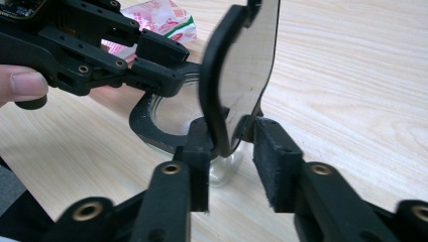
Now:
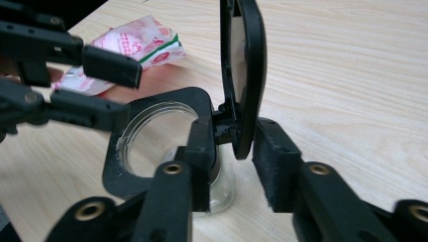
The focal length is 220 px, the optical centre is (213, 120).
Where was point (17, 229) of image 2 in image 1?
[34, 195]
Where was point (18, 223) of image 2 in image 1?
[35, 189]
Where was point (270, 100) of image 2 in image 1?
[276, 83]
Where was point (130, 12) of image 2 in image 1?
out of view
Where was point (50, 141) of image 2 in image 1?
[61, 116]
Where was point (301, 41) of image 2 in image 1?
[304, 31]
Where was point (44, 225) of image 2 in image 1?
[62, 191]
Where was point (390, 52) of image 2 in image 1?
[384, 44]
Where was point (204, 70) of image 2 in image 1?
hidden
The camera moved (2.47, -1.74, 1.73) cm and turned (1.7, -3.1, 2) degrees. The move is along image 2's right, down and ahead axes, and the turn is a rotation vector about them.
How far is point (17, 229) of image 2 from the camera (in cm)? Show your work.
Same point in image 1: (34, 195)
Lens distortion: small
With the camera's turn undone = (34, 195) rotated by (-1.7, 3.1, -2) degrees = (54, 205)
Parallax in x = 54 - 17 = 37 px
Pixels from centre = 54 - 213 = -159 px
Depth = (focal length * move right - pixels from centre * move ahead) / parallax = (220 * 2.47 - (-159) * 1.73) / 37 = (543.4 - (-275.07)) / 37 = 818.47 / 37 = 22.1 cm
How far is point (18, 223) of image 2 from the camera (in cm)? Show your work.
Same point in image 1: (35, 189)
Lens distortion: small
With the camera's turn undone = (35, 189) rotated by (-1.7, 3.1, -2) degrees = (55, 199)
Parallax in x = 55 - 18 = 37 px
Pixels from centre = 55 - 213 = -158 px
Depth = (focal length * move right - pixels from centre * move ahead) / parallax = (220 * 2.47 - (-158) * 1.73) / 37 = (543.4 - (-273.34)) / 37 = 816.74 / 37 = 22.1 cm
